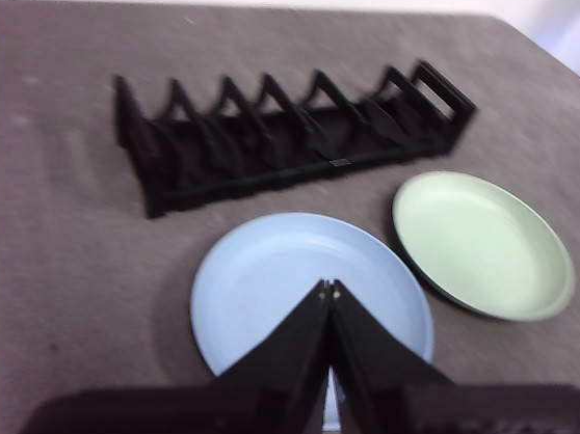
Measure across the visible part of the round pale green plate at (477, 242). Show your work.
Physical size: about 20.4 cm
Opposite edges: (401, 186), (563, 307)
Size in the image = sqrt((563 - 401)^2 + (307 - 186)^2) = 202 px
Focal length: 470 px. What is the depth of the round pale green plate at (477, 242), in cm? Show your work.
Depth = focal length * physical size / size in the image = 470 * 20.4 / 202 = 47.5 cm
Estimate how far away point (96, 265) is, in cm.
38.5
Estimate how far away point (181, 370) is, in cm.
34.7
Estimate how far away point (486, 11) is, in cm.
110.0
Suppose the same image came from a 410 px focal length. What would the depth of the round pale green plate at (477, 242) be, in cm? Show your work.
Depth = focal length * physical size / size in the image = 410 * 20.4 / 202 = 41.4 cm
